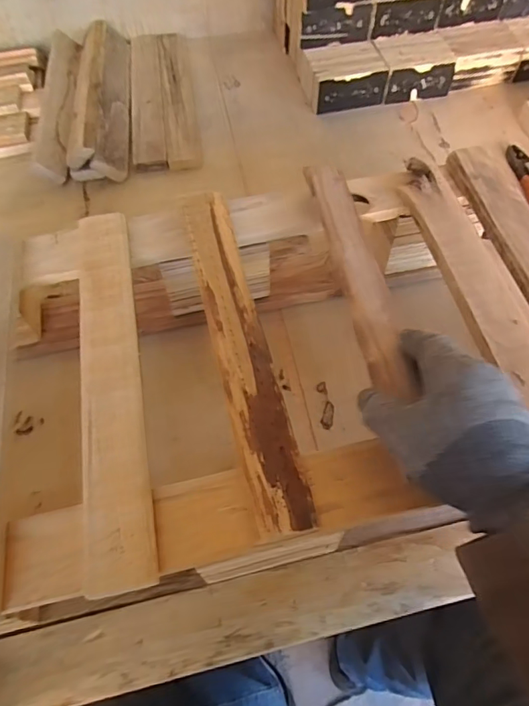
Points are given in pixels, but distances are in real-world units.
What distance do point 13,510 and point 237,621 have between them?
0.235 metres

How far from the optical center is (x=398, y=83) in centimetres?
77.9

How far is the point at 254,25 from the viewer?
0.908 metres

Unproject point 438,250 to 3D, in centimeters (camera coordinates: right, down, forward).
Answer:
(17.0, -9.9, 46.1)

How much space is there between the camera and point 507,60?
2.580ft

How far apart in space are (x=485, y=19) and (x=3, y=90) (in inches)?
32.13

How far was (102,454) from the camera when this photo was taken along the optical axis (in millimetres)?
356

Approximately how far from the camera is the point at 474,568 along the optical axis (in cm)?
30.0

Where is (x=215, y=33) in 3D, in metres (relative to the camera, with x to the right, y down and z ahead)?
(-0.094, -0.612, 0.909)

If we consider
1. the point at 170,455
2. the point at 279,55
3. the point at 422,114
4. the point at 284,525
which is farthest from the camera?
the point at 279,55

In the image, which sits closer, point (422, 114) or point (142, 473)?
point (142, 473)

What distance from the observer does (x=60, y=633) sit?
1.288 ft

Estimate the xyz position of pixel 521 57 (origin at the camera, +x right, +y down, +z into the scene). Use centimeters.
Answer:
(42.5, -48.8, 78.4)

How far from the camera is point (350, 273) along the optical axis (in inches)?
17.02

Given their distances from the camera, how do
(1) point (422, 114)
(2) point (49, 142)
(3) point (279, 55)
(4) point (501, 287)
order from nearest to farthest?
(4) point (501, 287) < (2) point (49, 142) < (1) point (422, 114) < (3) point (279, 55)

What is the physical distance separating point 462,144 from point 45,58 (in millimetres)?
728

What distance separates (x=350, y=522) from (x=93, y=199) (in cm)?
58.4

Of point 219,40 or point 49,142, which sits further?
point 219,40

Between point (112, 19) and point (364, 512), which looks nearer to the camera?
point (364, 512)

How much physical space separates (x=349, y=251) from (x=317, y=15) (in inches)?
20.55

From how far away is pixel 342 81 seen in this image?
75.7 cm

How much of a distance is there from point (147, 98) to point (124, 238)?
1.456ft

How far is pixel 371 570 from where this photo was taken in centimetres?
43.0
